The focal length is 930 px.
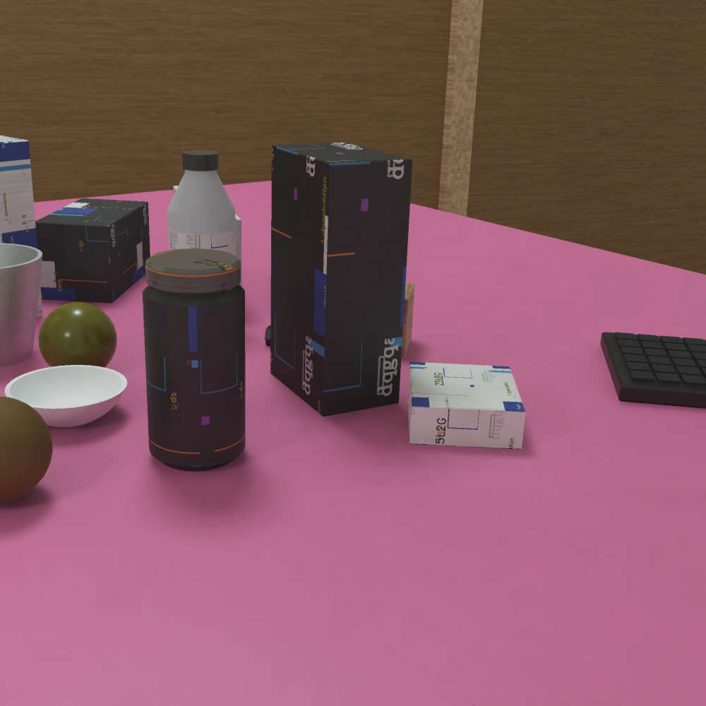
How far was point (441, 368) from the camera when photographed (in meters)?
0.668

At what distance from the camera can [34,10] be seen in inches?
106.75

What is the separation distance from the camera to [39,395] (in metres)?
0.644

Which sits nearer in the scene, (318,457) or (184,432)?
(184,432)

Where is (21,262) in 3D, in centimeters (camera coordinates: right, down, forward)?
(-26.8, -7.3, 75.0)

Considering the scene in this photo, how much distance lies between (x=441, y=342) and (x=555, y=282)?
0.261 m

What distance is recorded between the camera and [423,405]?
0.602 m

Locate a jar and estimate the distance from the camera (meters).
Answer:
(195, 358), 0.533 meters

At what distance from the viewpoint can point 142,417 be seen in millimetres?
636

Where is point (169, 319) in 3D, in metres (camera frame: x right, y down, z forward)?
(-0.104, -0.019, 0.526)

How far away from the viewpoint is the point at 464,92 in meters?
3.411

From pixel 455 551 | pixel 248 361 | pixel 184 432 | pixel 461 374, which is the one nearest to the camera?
pixel 455 551

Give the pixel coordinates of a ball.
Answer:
[78,336]

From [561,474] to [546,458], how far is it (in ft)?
0.075

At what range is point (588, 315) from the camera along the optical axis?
903 millimetres

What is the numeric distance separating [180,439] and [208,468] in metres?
0.027

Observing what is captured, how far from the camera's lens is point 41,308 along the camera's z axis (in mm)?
832

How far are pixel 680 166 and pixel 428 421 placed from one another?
378.9 cm
